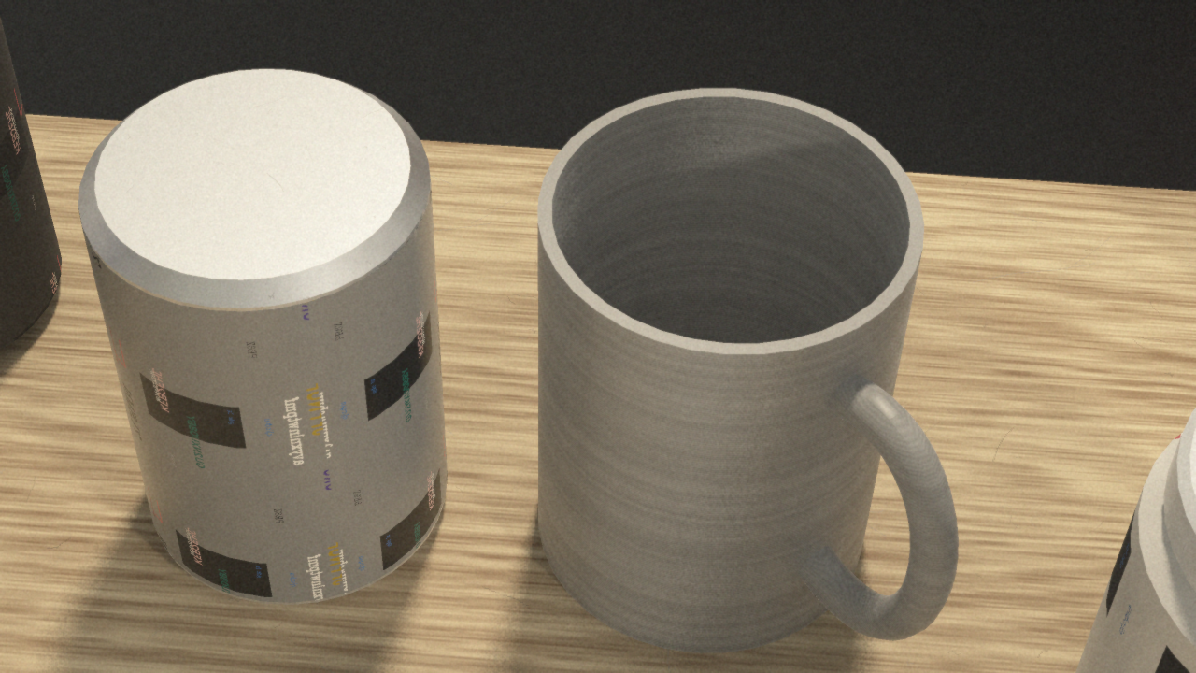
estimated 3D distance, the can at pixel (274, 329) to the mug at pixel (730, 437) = 9.6 centimetres.
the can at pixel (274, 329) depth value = 39.0 centimetres.
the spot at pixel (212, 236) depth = 39.2 centimetres.
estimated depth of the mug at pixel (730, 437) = 39.9 centimetres.
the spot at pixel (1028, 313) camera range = 53.6 centimetres.
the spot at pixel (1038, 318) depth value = 53.4 centimetres.
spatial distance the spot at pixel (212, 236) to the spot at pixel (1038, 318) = 24.6 centimetres.
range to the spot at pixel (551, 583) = 47.0 centimetres.
